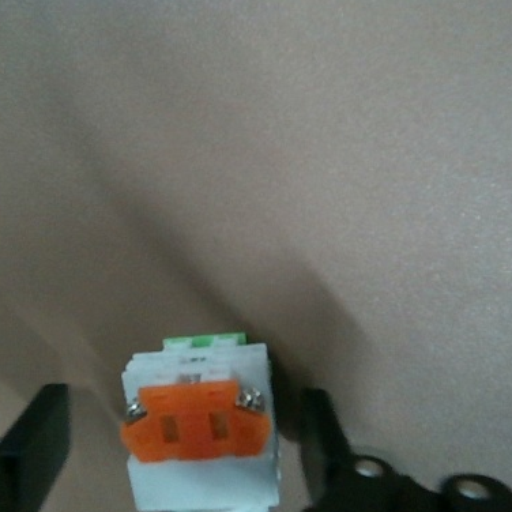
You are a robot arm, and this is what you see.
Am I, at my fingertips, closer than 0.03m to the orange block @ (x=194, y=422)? no
